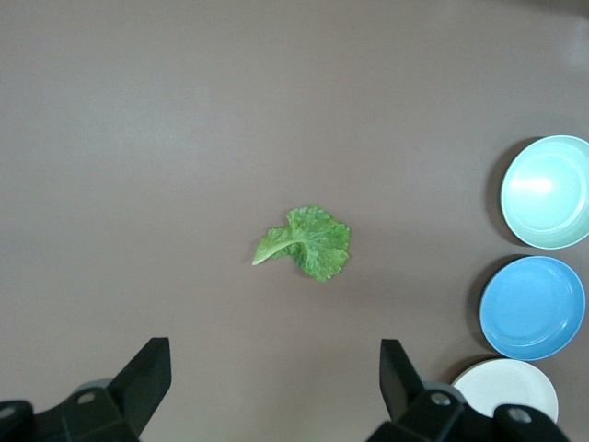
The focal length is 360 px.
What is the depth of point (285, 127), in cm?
59.9
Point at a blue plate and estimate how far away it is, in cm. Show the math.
Position in the image: (532, 304)
Edge pixels: (532, 256), (532, 359)
Span in the image = 359 - 256 = 103 px
Real span ~ 19.7 cm
Distance = focal length * real span / span in the image = 360 * 19.7 / 103 = 68.9 cm
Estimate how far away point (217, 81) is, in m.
0.58
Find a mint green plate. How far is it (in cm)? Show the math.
Position in the image: (545, 207)
Edge pixels: (544, 137), (544, 249)
Span in the image = 249 - 137 = 112 px
Real span ~ 19.5 cm
Distance = focal length * real span / span in the image = 360 * 19.5 / 112 = 62.7 cm
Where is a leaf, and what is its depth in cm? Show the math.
Position in the image: (314, 238)
Edge pixels: (267, 231), (347, 250)
Span in the image = sqrt((347 - 267)**2 + (250 - 231)**2) = 82 px
Real span ~ 14.3 cm
Distance = focal length * real span / span in the image = 360 * 14.3 / 82 = 62.8 cm
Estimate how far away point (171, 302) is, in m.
0.63
